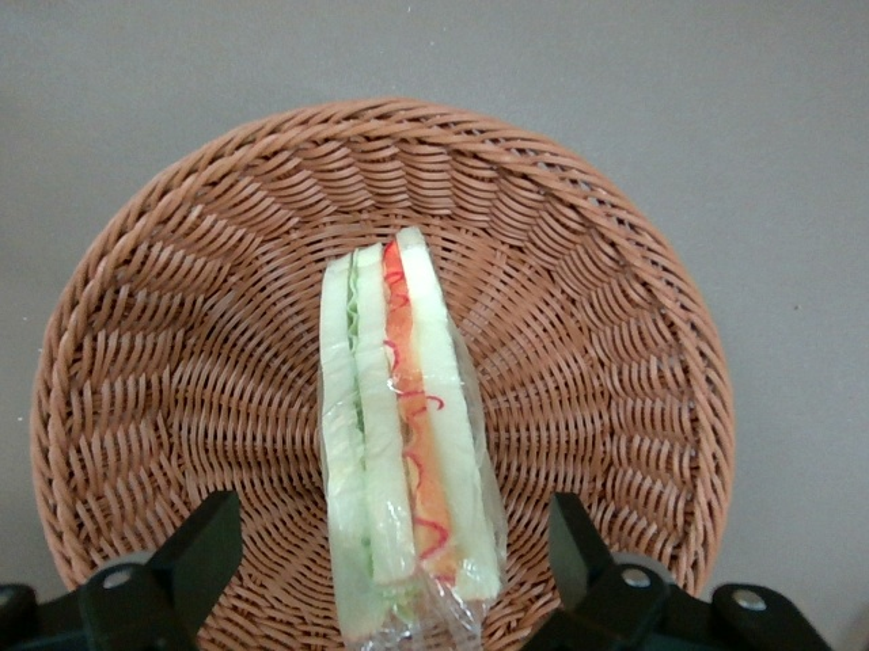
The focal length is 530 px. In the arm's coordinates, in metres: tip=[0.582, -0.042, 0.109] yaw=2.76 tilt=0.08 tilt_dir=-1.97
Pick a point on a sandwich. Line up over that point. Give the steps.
Sandwich: at (403, 441)
Spot straight below the gripper: (399, 500)
Offset right in the image ≈ 0.002 m
Offset up in the image ≈ 0.018 m
Image right, in the arm's axes = (cos(yaw), sin(yaw)) = (cos(2.76), sin(2.76)) = (-0.928, 0.372)
Image up, in the arm's axes = (-sin(yaw), cos(yaw)) = (-0.372, -0.928)
Move = offset right × image right + offset up × image up = 0.002 × (-0.928, 0.372) + 0.018 × (-0.372, -0.928) = (-0.009, -0.016) m
Target = tip + move = (0.582, -0.042) + (-0.009, -0.016) = (0.573, -0.058) m
Distance to move = √((-0.009)² + (-0.016)²) = 0.018 m
Lined up before the move (within 0.02 m)? 0.018 < 0.02, so yes
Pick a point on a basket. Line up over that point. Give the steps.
Basket: at (163, 339)
Spot straight below the gripper: (399, 500)
Offset right in the image ≈ -0.115 m
Offset up in the image ≈ 0.043 m
Image right, in the arm's axes = (cos(yaw), sin(yaw)) = (cos(2.76), sin(2.76)) = (-0.928, 0.372)
Image up, in the arm's axes = (-sin(yaw), cos(yaw)) = (-0.372, -0.928)
Move = offset right × image right + offset up × image up = -0.115 × (-0.928, 0.372) + 0.043 × (-0.372, -0.928) = (0.091, -0.083) m
Target = tip + move = (0.582, -0.042) + (0.091, -0.083) = (0.673, -0.125) m
Distance to move = √(0.091² + (-0.083)²) = 0.123 m
Lined up before the move (within 0.02 m)? 0.123 ≥ 0.02, so no
